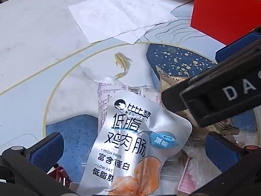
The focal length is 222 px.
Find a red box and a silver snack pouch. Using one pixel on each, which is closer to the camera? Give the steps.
Red box: pixel (229, 14), depth ≈ 30.6 cm
Silver snack pouch: pixel (137, 144), depth ≈ 15.5 cm
Compare the depths: 15.5 < 30.6
Closer to the camera: silver snack pouch
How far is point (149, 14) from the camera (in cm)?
38.9
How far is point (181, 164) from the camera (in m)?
0.195
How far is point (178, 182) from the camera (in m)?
0.185
